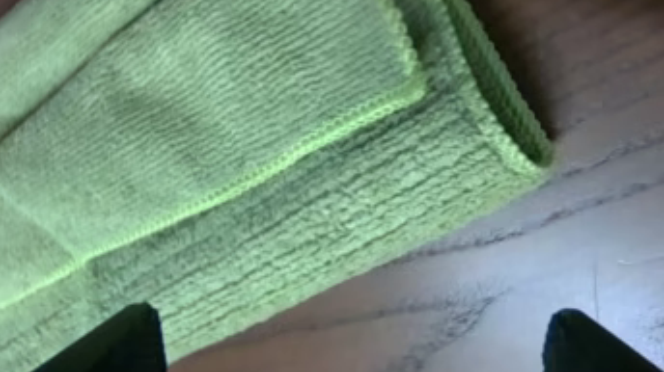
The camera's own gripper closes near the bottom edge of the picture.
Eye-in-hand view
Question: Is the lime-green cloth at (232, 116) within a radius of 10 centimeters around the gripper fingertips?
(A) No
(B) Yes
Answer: B

